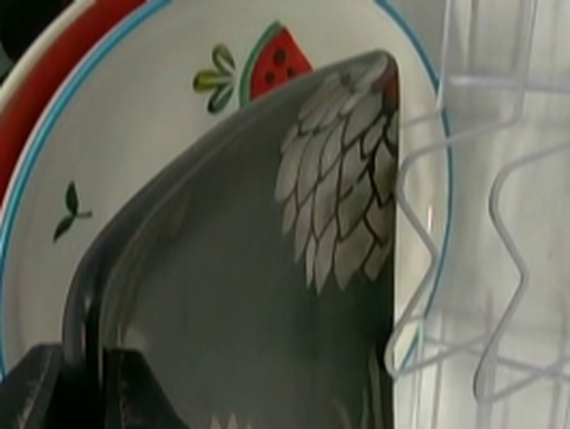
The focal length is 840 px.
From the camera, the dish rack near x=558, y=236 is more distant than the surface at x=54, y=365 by twenty-two centimetres.
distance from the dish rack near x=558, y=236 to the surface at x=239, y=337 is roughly twenty centimetres
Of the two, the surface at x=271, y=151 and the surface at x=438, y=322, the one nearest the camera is the surface at x=271, y=151.
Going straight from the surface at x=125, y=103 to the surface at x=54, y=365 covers thirteen centimetres.
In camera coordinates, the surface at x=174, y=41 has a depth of twenty-five centimetres.
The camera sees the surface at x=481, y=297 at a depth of thirty-seven centimetres.
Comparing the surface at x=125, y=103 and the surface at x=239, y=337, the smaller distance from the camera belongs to the surface at x=239, y=337.
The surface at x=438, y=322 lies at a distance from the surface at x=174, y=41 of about nineteen centimetres.
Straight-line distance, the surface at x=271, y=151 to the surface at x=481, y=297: twenty centimetres.
